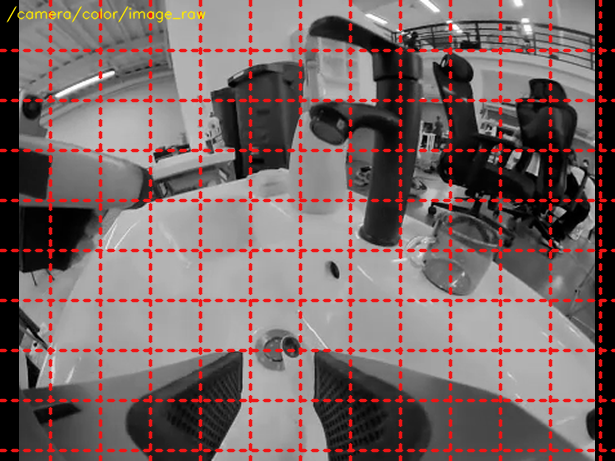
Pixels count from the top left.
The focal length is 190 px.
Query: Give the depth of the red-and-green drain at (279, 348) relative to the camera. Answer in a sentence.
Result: Measured from the camera, the red-and-green drain at (279, 348) is 21.8cm away.
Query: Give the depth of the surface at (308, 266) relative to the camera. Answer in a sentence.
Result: Looking through the camera, the surface at (308, 266) is about 24.3cm away.
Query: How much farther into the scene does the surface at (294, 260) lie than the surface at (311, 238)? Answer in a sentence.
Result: Seen from the camera, the surface at (294, 260) lies further off than the surface at (311, 238) by about 3.7cm.
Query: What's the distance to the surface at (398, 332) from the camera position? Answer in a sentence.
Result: From where the picture was taken, the surface at (398, 332) is about 13.5cm away.
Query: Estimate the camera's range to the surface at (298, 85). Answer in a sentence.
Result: The camera sees the surface at (298, 85) at a depth of 126.4cm.
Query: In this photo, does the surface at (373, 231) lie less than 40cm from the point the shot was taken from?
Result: yes
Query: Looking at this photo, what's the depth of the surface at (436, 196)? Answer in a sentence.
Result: Along the camera's viewing axis, the surface at (436, 196) is 168.0cm out.
